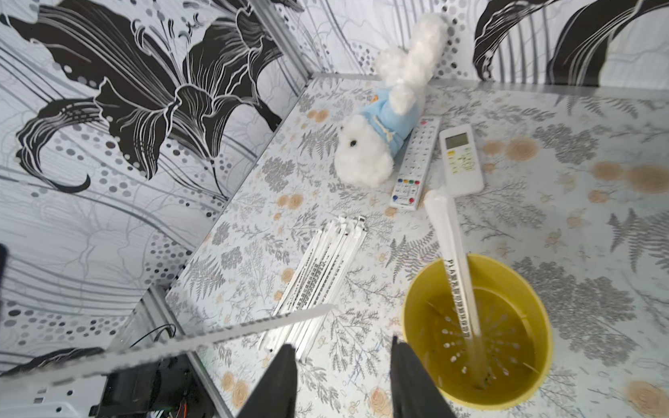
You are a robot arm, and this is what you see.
### how far pixel (186, 196) from pixel (47, 200)
Measure in centimetres. Spell it out.
Twenty-five centimetres.

### Can you tell me whether pixel (186, 196) or pixel (47, 200) is closer to the camera?
Pixel (47, 200).

### How distant is pixel (657, 390) from pixel (130, 401), in centimetres? Spell it out.
Sixty-seven centimetres.

